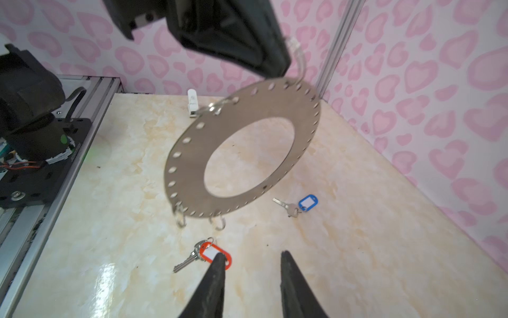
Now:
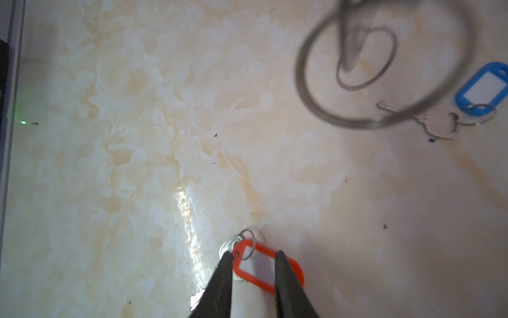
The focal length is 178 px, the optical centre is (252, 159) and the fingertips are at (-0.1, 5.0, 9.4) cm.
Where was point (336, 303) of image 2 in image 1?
[243, 273]
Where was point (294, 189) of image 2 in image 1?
[234, 225]
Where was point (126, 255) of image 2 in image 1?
[140, 243]
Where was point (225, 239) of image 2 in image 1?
[198, 241]
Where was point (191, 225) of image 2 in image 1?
[182, 233]
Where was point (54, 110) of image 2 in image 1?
[113, 163]
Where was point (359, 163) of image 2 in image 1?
[262, 219]
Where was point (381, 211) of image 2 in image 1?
[267, 239]
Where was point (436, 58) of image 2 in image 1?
[295, 188]
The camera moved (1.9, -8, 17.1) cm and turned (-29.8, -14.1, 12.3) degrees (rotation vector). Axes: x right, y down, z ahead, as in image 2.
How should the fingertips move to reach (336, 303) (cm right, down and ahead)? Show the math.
Match in image 1: (243, 273)
Lens distortion: small
With the camera's turn undone = (243, 273) rotated by (29.8, 14.1, -12.3) degrees = (298, 165)
Disparity in y = 165 - 303 = -138 px
Pixels from centre = 165 - 159 = 6 px
Depth = (focal length × move down - pixels from centre × move ahead) / disparity = (178 × (-8) - 6 × 17.1) / (-138) = (-1424 - 102.6) / (-138) = -1526.6 / (-138) = 11.1 cm
Right of the camera ≈ 5.2 cm
Down from the camera ≈ 8.4 cm
From the fingertips = (right, down, depth) - fingertips = (5.2, 8.4, 11.1) - (-0.1, 5.0, 9.4) = (5.3, 3.4, 1.7) cm
Between the fingers? no
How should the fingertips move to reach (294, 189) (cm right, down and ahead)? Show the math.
Match in image 1: (234, 225)
Lens distortion: small, but non-square pixels can throw off triangulation
Estimated depth ≈ 12.8 cm
Right of the camera ≈ 3.0 cm
Down from the camera ≈ 2.0 cm
From the fingertips = (right, down, depth) - fingertips = (3.0, 2.0, 12.8) - (-0.1, 5.0, 9.4) = (3.1, -3.0, 3.4) cm
Between the fingers? no
